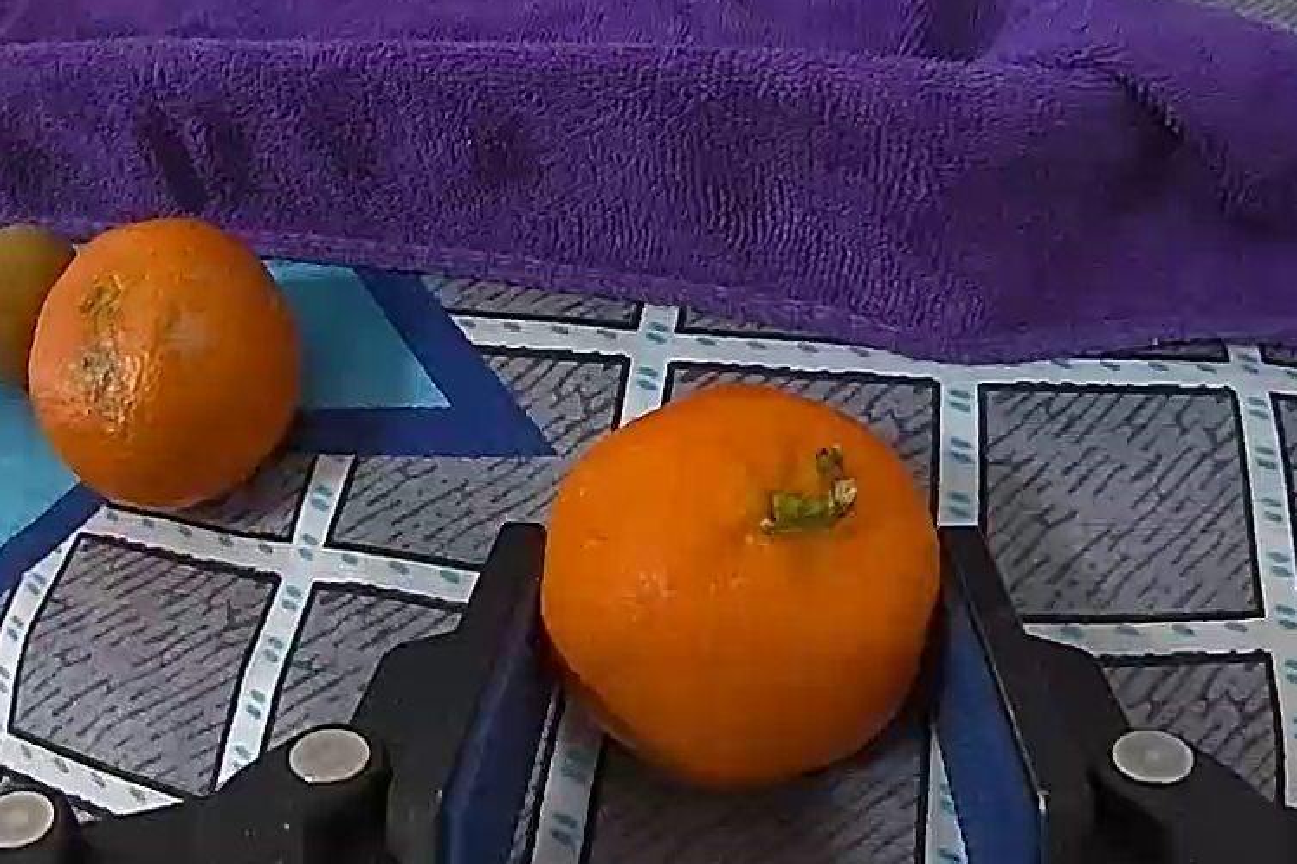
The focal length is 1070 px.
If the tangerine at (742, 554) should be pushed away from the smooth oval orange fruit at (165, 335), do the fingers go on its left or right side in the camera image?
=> left
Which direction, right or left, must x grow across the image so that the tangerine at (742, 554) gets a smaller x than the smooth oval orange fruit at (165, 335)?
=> left
